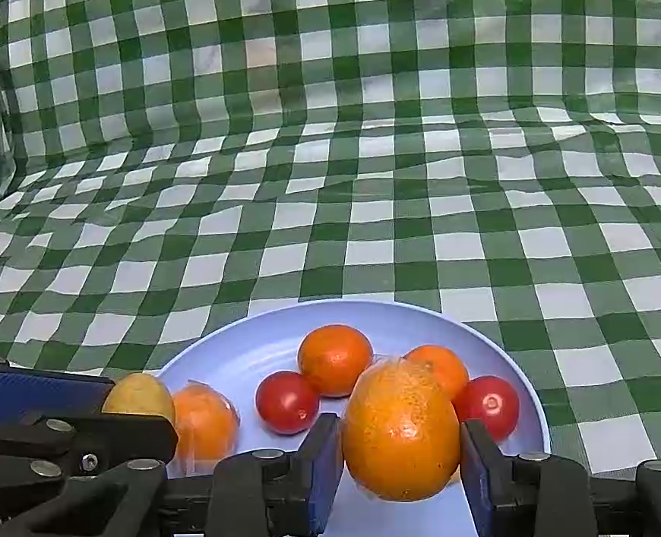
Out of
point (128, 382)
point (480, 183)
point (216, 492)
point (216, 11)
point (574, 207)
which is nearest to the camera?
point (216, 492)

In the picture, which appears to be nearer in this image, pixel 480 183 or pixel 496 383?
pixel 496 383

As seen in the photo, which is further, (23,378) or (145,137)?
(145,137)

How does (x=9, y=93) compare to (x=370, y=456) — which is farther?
(x=9, y=93)

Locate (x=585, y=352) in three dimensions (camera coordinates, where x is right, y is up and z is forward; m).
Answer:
(0.142, -0.047, 0.294)

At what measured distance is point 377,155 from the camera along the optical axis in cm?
52.1

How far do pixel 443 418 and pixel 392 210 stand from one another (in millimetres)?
317

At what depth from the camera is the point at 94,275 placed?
17.00 inches

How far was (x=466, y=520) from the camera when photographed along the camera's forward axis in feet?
0.704

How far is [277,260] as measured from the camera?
15.95 inches

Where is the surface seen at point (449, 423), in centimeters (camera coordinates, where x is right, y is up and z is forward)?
(2.9, -3.8, 13.5)

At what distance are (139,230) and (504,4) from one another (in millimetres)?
427

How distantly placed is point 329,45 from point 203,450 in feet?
1.523

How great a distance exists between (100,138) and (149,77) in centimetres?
9.6

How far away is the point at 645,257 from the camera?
34.8cm

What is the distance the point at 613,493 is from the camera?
0.275 feet

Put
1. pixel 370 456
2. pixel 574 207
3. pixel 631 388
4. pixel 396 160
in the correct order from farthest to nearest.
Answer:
pixel 396 160
pixel 574 207
pixel 631 388
pixel 370 456

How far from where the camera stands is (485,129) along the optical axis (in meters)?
0.522

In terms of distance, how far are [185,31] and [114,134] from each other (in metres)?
0.148

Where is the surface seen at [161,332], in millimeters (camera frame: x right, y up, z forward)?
(-113, -41, 366)

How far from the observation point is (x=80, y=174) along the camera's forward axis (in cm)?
61.6

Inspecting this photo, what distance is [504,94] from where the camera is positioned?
22.79 inches

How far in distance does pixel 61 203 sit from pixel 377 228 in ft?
1.136
